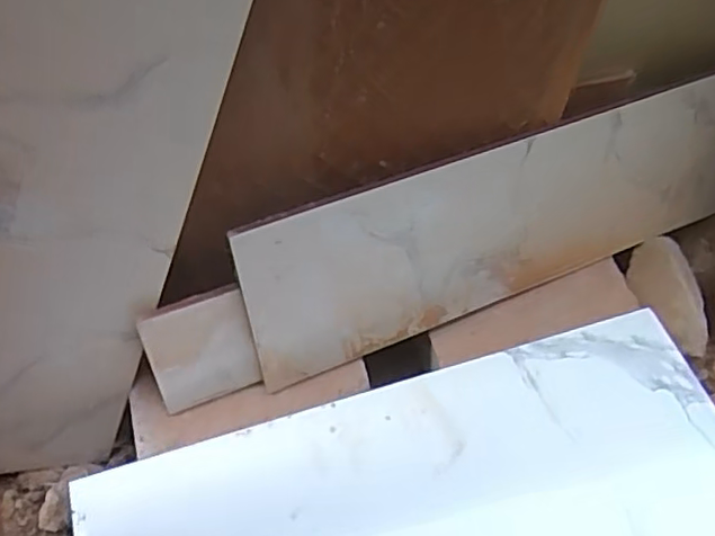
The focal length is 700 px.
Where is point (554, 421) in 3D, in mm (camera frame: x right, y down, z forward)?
(152, 119, 541)

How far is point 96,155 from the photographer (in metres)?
0.394

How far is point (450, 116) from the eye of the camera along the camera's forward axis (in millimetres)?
511

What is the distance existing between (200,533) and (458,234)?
0.299 meters

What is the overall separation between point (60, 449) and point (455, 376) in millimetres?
331

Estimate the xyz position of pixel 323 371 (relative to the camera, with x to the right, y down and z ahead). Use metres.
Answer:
(-0.028, 0.086, 0.583)

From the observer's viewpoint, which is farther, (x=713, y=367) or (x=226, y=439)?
(x=713, y=367)

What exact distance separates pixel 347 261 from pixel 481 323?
0.546 ft

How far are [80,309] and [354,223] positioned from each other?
0.200 m

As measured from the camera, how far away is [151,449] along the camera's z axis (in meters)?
0.542

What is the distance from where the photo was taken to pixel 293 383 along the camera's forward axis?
574mm

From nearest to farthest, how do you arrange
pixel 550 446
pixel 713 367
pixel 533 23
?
pixel 533 23
pixel 550 446
pixel 713 367

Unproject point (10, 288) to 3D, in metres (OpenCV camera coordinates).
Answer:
(-0.223, 0.013, 0.442)

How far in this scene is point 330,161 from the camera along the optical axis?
0.500 meters

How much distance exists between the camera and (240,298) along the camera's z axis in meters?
0.514

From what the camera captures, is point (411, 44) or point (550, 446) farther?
point (550, 446)

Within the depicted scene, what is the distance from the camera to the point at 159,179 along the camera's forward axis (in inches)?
16.95

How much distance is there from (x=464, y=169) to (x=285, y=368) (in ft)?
0.698

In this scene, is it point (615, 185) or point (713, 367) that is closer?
point (615, 185)

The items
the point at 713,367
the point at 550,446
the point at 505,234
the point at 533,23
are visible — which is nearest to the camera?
the point at 533,23

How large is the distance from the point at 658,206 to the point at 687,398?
0.186 m

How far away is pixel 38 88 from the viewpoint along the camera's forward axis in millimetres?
352

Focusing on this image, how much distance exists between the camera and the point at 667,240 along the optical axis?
2.195 ft
